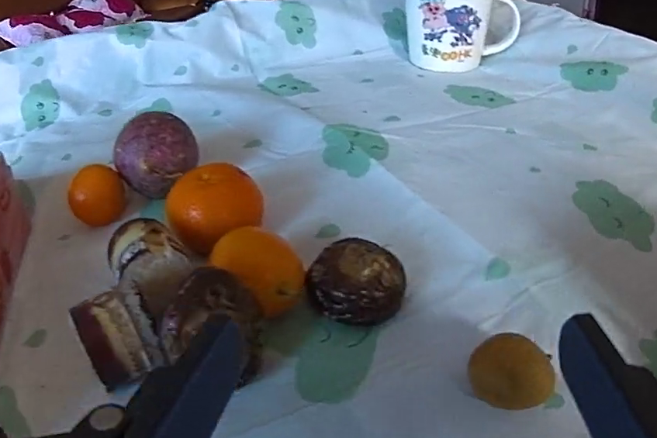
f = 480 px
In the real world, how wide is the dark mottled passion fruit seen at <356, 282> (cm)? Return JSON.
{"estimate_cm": 3.8}

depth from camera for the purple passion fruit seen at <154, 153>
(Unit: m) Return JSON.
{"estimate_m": 0.229}

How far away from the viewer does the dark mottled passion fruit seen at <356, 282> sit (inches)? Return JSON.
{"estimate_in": 6.9}

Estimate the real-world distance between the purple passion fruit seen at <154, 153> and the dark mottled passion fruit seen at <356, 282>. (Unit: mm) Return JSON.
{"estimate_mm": 138}

